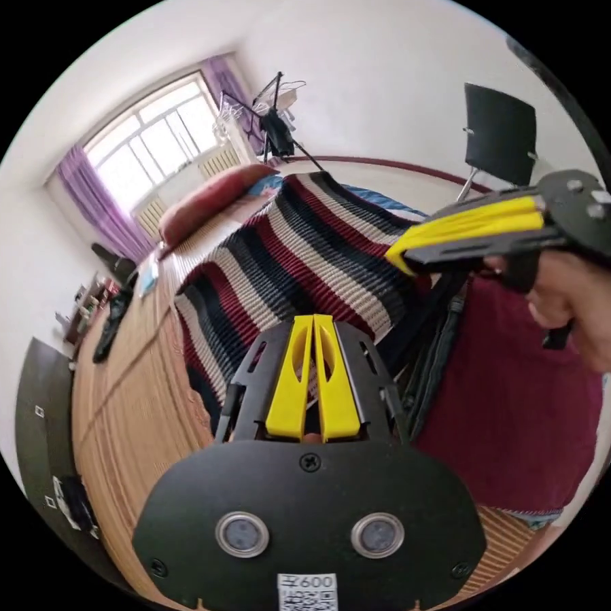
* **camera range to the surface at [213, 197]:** 79.6 cm.
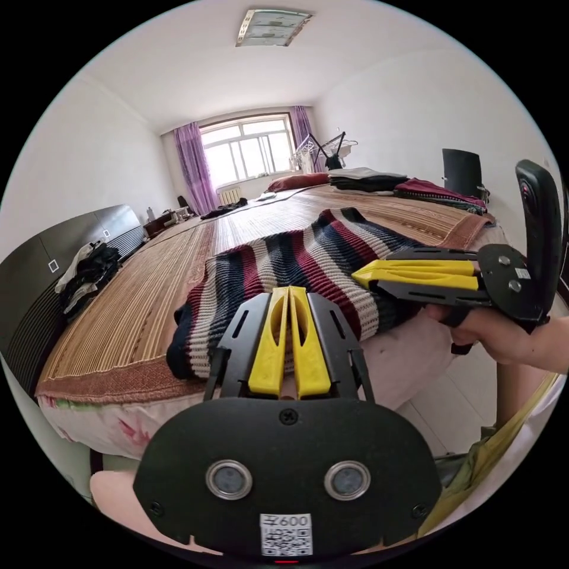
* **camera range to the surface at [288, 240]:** 39.2 cm.
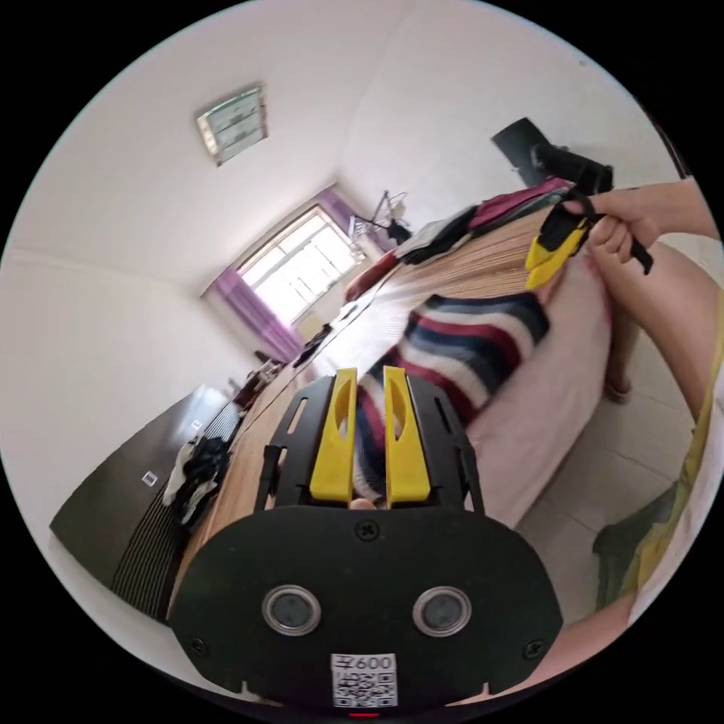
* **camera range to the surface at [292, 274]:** 524.3 cm.
